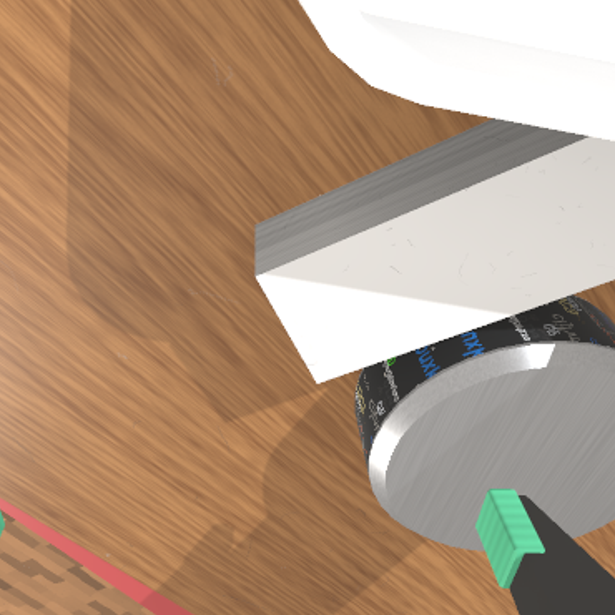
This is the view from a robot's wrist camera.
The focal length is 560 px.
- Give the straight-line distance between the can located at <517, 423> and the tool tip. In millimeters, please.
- 80 mm.
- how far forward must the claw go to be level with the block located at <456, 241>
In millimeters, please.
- 37 mm.
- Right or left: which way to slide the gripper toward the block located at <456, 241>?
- Right.
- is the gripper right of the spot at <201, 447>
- Yes.
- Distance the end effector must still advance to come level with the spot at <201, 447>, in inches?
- 2.7 in.
